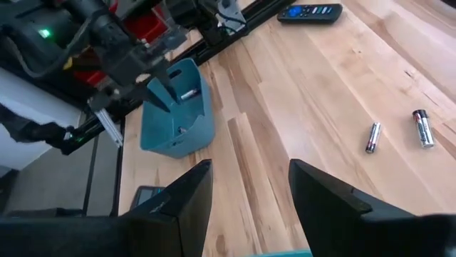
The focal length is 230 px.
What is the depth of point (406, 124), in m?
0.313
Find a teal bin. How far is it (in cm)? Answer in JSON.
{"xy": [189, 131], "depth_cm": 42.8}
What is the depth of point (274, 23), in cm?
55.0
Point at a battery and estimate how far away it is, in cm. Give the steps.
Position in the image: (420, 115)
Edge pixels: (418, 109), (429, 147)
Size in the image = √((429 − 418)² + (147 − 109)²) = 40 px
Actual size ≈ 5.2 cm
Distance from the camera = focal length × actual size ÷ size in the image = 230 × 5.2 ÷ 40 = 29.9 cm
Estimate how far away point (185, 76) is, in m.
0.559
